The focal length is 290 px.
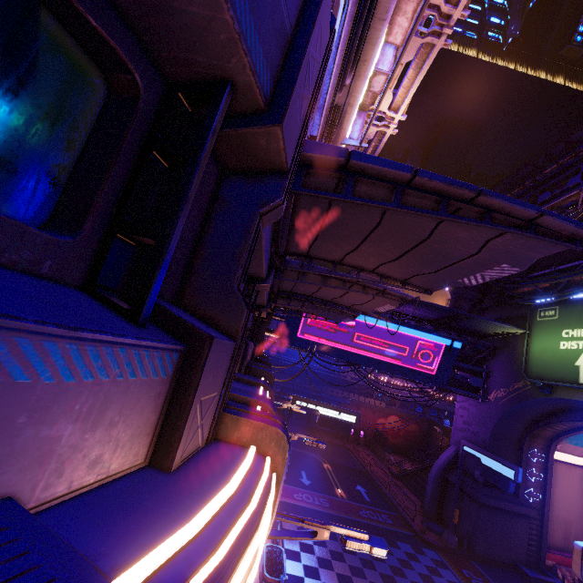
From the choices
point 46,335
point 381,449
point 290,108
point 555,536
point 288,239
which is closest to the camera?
point 46,335

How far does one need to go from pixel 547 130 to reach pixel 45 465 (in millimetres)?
93945

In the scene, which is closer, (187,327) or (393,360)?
(187,327)

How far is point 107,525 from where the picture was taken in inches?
42.5

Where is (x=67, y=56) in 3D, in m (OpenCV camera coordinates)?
(-1.17, -1.22, 1.52)

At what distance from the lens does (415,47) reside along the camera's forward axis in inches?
485

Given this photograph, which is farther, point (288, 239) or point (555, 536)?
point (555, 536)

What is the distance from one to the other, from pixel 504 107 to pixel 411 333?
70.4m

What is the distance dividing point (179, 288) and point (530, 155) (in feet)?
318

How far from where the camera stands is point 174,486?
1.45 metres

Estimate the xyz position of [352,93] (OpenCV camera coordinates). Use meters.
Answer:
(1.52, -4.89, 7.20)

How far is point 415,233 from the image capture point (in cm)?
497

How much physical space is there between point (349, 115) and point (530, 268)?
1107 inches

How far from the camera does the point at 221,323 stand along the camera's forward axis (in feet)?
7.40

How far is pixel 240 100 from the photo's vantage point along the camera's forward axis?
1973 millimetres

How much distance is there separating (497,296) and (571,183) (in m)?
28.7

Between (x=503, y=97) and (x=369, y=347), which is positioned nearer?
(x=369, y=347)

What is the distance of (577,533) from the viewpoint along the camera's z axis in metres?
23.0

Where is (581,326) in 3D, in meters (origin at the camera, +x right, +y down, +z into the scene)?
(17.60, 2.13, 17.69)

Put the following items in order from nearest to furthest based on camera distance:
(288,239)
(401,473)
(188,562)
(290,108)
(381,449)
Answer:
(188,562)
(290,108)
(288,239)
(401,473)
(381,449)

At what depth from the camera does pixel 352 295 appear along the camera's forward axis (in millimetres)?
10305

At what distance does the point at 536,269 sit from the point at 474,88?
192 feet

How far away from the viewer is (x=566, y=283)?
20203mm
